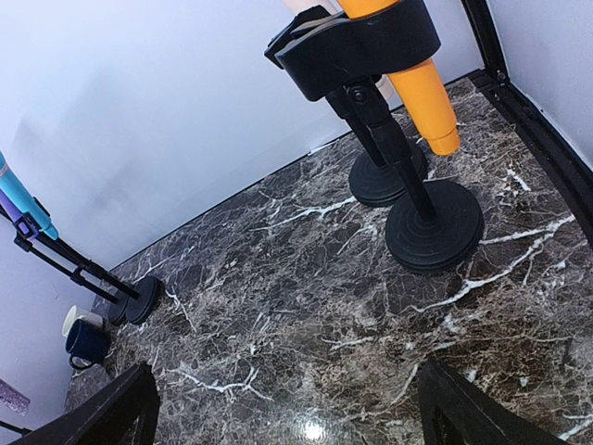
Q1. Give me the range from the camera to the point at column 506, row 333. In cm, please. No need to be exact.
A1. 21cm.

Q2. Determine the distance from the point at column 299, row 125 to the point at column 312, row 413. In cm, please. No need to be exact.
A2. 44cm.

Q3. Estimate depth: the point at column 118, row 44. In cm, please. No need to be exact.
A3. 41cm.

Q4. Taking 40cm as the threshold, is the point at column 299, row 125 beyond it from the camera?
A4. Yes.

